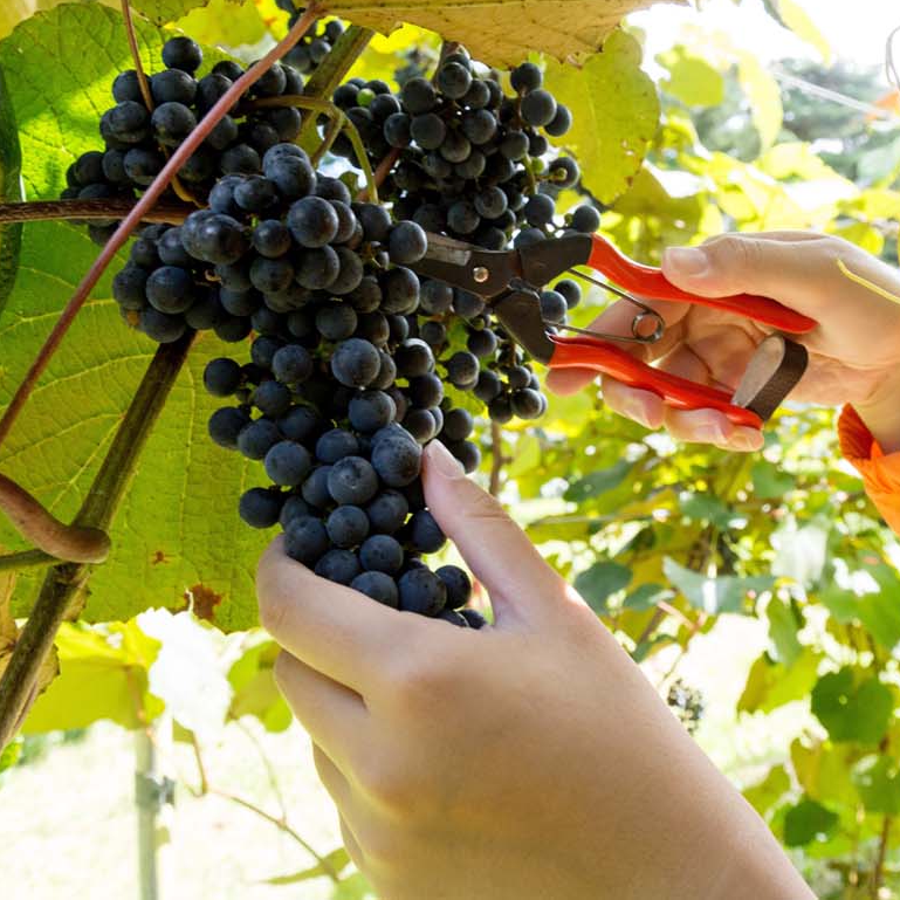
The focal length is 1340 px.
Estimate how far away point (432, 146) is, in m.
0.542
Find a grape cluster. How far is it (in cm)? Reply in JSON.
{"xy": [478, 198], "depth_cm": 57.4}
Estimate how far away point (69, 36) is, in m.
0.577
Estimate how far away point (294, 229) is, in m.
0.426
